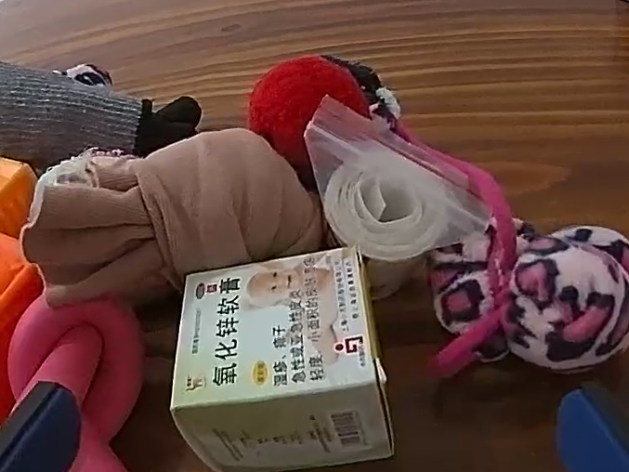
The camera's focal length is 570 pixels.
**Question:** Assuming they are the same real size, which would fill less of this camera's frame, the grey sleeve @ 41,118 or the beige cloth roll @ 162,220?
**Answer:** the grey sleeve

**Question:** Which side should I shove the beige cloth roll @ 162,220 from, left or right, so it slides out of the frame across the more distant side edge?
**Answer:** left

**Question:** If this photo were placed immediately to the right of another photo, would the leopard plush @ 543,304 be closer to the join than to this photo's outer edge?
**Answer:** no

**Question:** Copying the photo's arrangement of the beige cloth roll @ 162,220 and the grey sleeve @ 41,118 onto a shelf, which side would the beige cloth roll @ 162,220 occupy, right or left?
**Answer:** right

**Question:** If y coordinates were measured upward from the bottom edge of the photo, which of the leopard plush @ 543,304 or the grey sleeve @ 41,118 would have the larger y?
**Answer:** the grey sleeve

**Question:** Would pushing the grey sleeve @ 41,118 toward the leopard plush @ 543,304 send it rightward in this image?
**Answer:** yes

